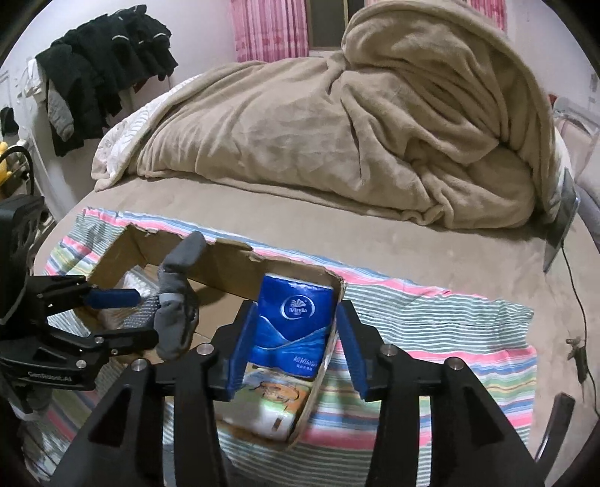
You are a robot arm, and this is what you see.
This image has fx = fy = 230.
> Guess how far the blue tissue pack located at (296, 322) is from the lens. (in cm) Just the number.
16.3
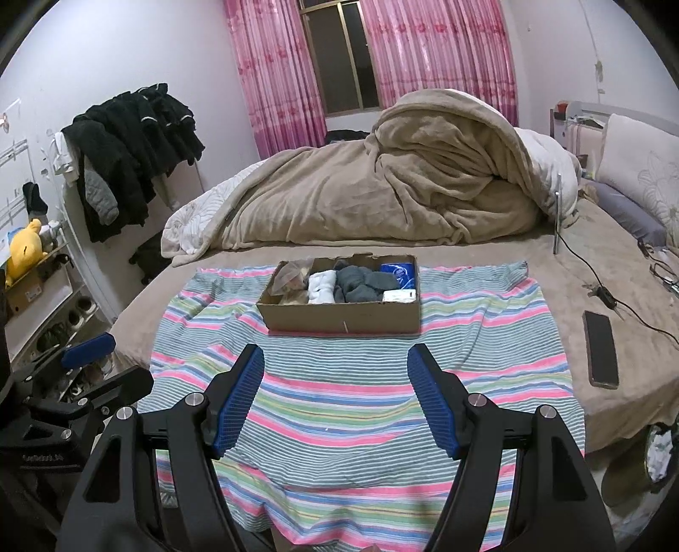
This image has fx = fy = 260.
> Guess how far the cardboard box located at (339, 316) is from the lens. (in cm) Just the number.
38.2
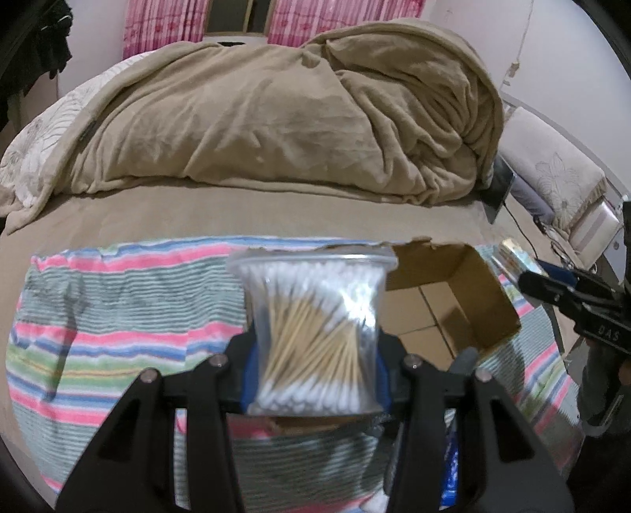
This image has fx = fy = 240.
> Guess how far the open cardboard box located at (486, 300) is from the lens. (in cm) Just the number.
22.4
